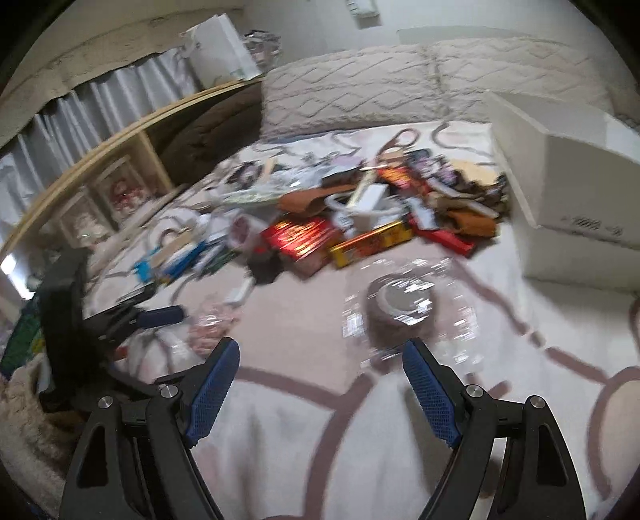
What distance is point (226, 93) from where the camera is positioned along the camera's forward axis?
72.6cm

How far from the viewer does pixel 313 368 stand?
15.1 centimetres

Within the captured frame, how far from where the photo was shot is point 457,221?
18.8 centimetres

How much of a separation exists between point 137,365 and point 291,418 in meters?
0.20

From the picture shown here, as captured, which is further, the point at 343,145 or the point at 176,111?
the point at 176,111

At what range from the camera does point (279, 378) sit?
0.15 meters

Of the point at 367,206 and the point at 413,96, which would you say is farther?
the point at 413,96

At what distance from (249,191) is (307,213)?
0.371ft

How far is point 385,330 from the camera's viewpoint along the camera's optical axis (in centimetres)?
14.9

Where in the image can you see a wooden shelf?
(100, 161)

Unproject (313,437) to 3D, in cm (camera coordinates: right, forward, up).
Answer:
(-0.5, 11.5, -8.9)

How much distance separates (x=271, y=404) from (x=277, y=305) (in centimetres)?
8.9

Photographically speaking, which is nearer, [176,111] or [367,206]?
[367,206]

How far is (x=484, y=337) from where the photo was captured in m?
0.13

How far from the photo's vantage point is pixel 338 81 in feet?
2.07

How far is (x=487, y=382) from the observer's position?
105mm

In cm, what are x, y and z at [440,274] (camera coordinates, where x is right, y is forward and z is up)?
(9.2, 17.7, 0.1)

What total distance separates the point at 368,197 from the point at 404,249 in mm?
72
